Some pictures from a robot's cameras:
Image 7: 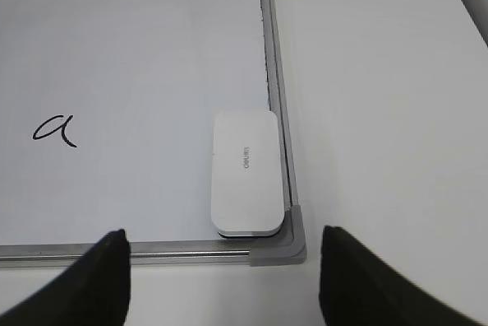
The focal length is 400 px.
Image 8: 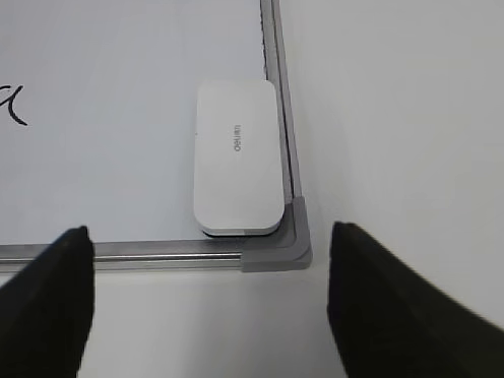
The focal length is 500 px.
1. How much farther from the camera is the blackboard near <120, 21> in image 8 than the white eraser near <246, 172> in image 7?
131 mm
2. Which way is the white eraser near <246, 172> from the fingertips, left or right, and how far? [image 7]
right 24 mm
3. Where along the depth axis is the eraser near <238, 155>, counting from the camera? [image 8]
approx. 353 mm
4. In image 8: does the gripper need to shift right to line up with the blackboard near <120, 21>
no
